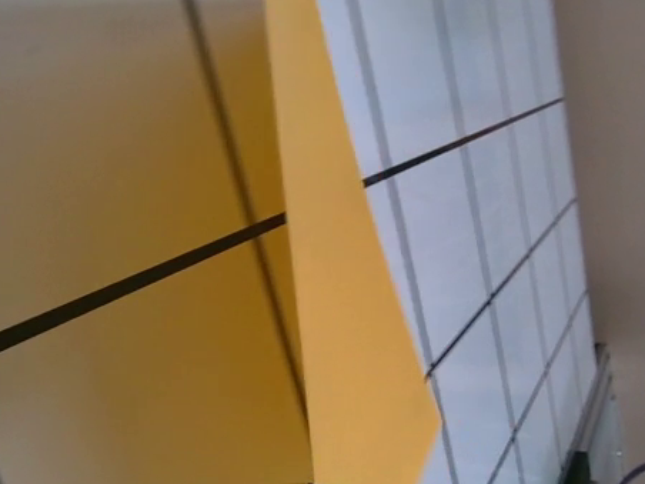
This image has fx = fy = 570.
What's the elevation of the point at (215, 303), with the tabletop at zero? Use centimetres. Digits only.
0.0
